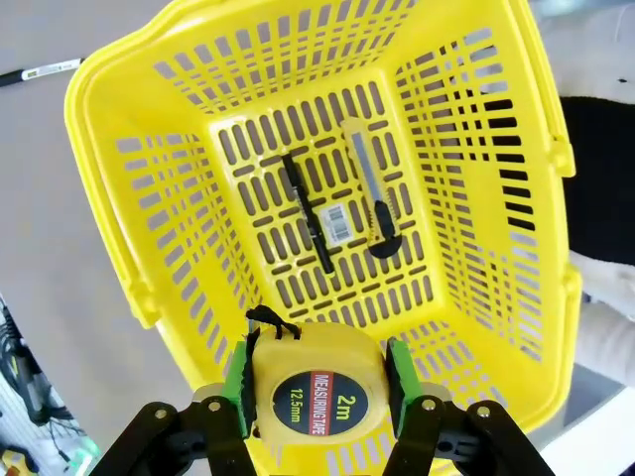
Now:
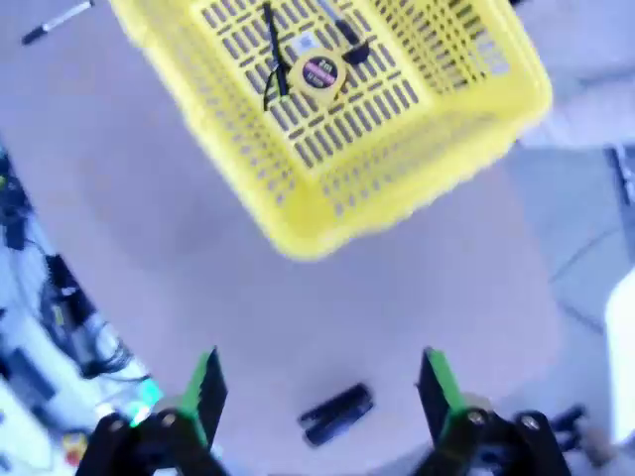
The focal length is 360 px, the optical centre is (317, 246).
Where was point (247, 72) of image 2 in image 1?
[260, 235]
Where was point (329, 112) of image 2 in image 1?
[339, 299]
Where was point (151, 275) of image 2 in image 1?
[121, 393]
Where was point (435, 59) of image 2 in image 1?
[469, 286]
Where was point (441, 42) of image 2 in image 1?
[485, 284]
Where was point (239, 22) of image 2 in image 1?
[263, 165]
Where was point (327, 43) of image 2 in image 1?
[359, 221]
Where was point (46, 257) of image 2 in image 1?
[5, 305]
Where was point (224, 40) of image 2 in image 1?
[241, 184]
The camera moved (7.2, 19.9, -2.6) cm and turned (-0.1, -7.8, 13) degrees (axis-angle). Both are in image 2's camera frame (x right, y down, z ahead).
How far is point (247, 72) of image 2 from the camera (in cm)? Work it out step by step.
Match in image 1: (260, 235)
Lens distortion: too large to triangulate
Estimated depth ≈ 38.6 cm
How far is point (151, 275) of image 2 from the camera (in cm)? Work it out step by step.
Match in image 1: (121, 393)
Lens distortion: too large to triangulate
Estimated depth ≈ 44.9 cm
